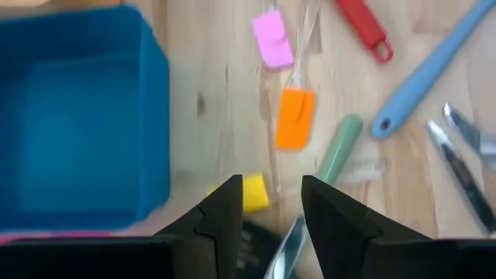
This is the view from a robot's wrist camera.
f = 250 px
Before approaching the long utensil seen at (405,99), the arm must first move 0.13 meters right and 0.01 meters up.
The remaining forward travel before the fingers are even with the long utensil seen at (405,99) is 0.13 meters.
